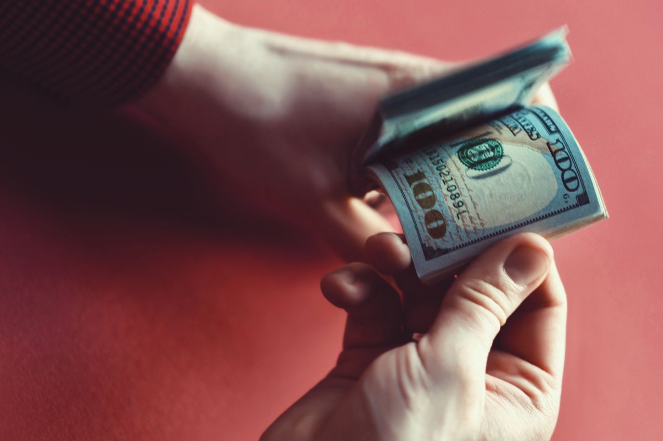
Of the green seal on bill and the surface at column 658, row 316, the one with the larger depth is the surface at column 658, row 316.
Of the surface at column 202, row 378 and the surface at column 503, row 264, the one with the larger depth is the surface at column 202, row 378.
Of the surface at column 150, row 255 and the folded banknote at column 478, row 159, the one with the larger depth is the surface at column 150, row 255.
